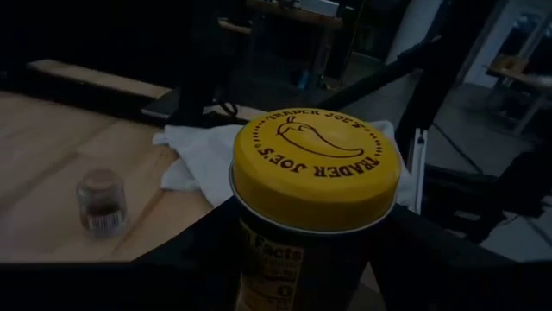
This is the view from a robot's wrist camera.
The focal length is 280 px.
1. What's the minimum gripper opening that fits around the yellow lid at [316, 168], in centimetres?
4.3 centimetres
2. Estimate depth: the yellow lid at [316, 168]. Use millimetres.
68 millimetres
